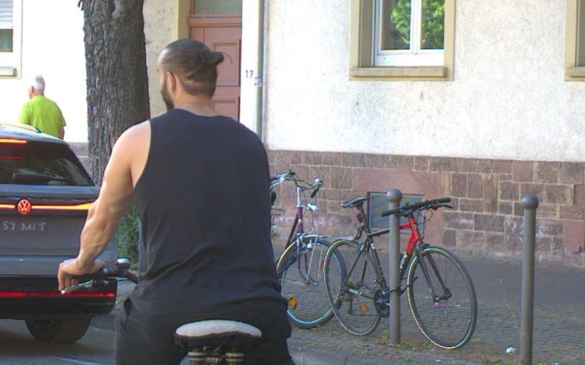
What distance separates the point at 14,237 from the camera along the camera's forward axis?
45.6 feet

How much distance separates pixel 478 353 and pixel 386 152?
28.2 ft

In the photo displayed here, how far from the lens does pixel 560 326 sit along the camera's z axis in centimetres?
1556

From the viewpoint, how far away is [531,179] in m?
20.9

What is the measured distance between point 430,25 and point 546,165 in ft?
7.42

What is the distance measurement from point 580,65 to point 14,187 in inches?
317

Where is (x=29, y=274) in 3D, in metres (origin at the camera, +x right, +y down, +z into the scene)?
(-1.67, 0.58, 13.85)

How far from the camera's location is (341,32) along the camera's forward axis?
907 inches

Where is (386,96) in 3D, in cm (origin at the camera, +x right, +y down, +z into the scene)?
(97, -88, 2255)

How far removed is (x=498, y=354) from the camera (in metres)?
14.1

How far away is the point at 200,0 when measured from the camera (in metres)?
25.4

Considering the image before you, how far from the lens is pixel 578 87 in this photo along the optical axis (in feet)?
67.2

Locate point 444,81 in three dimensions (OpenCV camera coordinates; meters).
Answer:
(1.51, -1.00, 21.89)

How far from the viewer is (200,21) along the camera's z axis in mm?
25457

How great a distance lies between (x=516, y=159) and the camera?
2110 centimetres
